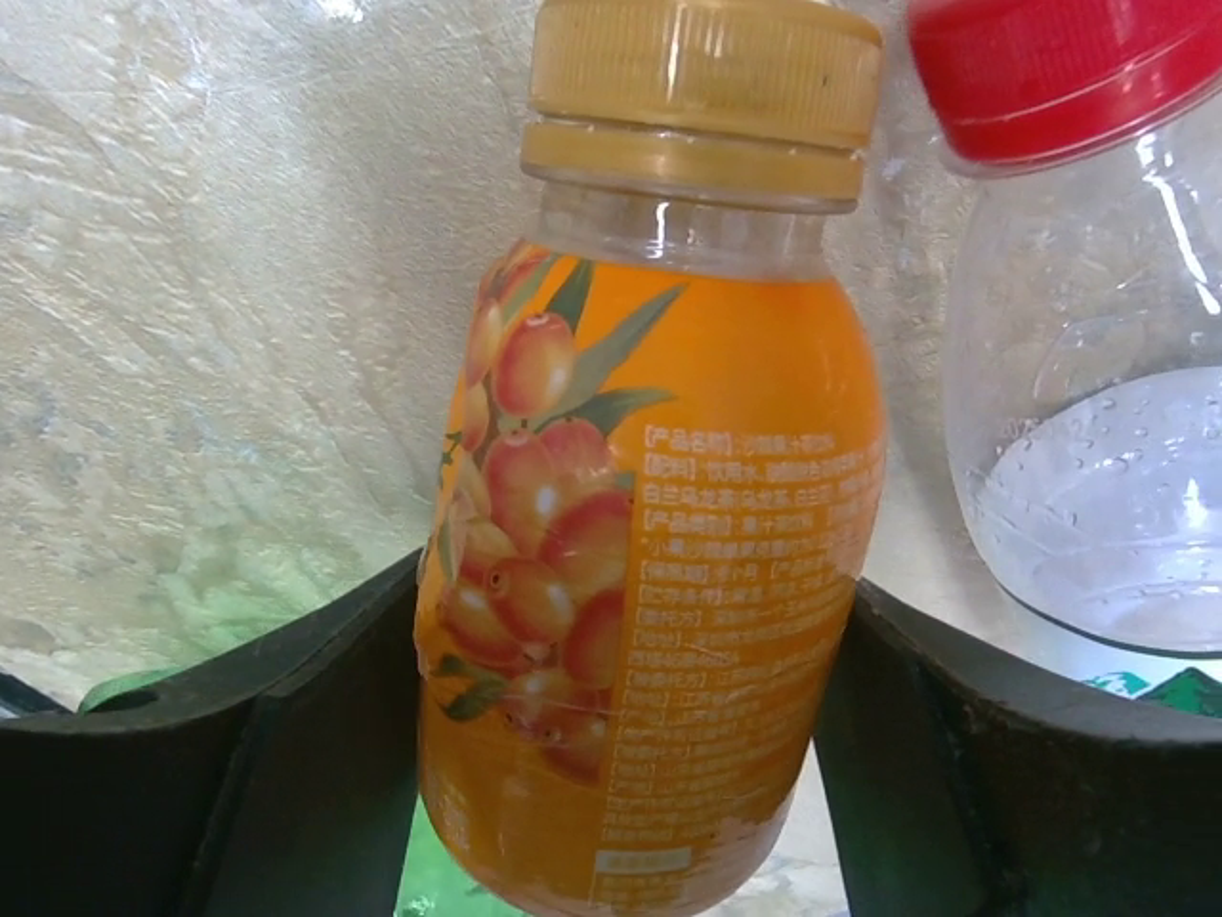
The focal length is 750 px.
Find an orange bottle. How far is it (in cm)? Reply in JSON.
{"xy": [663, 449], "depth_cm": 7.8}
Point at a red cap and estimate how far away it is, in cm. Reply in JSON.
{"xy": [1148, 65], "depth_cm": 7.8}
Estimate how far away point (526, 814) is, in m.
0.093
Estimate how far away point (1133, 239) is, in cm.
12.7
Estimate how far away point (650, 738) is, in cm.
8.8
